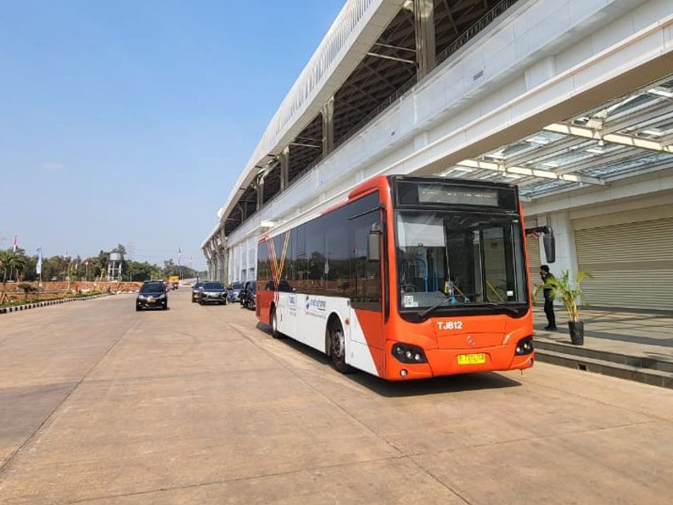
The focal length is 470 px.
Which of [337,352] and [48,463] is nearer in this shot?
[48,463]

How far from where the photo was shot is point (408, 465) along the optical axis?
4.01 m

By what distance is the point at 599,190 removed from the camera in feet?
51.8

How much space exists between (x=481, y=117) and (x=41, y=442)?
32.2ft

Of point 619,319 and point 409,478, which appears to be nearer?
point 409,478

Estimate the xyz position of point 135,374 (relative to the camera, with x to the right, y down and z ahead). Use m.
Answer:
(-3.50, 2.14, 8.43)

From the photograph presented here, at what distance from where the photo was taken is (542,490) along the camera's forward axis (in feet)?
11.3

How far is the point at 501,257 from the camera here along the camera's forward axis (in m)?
6.80

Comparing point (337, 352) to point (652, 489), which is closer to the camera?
point (652, 489)

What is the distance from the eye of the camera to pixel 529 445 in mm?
4377

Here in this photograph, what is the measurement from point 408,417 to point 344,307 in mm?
2802

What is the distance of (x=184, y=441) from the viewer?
4.81 metres

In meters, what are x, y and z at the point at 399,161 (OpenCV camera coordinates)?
(2.09, -2.98, 15.26)

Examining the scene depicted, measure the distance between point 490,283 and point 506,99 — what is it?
6.33 meters

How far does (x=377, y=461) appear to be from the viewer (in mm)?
4112

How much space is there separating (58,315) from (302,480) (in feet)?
80.8

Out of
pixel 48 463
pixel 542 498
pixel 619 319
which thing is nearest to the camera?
pixel 542 498

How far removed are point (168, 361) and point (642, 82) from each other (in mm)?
10049

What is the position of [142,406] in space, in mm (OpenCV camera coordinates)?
(-2515, 2012, 6260)

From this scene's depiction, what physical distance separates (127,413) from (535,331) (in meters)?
9.41

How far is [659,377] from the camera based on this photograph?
693 cm

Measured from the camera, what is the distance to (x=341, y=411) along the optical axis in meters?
5.79

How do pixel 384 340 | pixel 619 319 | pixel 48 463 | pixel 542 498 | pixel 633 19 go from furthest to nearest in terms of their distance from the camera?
pixel 619 319 → pixel 633 19 → pixel 384 340 → pixel 48 463 → pixel 542 498
